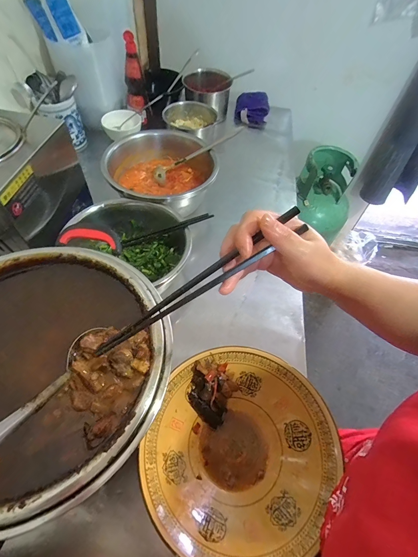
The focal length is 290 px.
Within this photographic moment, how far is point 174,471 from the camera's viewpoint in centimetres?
36.2

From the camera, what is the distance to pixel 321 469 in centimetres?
35.7

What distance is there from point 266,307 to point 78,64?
0.737 metres

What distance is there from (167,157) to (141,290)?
48.6 cm

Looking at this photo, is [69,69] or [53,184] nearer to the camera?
[53,184]

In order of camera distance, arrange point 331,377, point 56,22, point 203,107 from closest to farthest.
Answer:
point 56,22 → point 203,107 → point 331,377

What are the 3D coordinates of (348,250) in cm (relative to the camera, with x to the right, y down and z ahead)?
(72.1, -14.4, 148.0)

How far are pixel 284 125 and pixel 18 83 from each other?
0.747 meters

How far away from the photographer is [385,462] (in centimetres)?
21.4

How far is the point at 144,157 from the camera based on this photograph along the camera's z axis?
0.690 meters

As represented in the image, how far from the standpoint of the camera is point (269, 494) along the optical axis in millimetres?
364

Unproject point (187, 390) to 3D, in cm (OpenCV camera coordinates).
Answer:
(-3.1, 16.0, 41.0)

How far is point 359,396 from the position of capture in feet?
3.859

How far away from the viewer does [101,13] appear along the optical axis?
0.722 m

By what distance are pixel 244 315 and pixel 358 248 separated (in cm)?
115.4

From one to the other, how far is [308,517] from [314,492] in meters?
0.027

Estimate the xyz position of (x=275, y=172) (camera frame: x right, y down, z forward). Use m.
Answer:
(0.185, -0.293, 0.793)

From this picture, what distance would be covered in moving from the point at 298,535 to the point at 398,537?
18.4cm

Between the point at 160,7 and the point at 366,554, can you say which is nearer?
the point at 366,554

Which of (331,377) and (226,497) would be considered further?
(331,377)

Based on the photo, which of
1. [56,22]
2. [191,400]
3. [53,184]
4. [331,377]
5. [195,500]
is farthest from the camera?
[331,377]

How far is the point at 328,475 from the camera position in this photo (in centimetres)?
34.8

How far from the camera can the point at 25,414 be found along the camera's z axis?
205mm
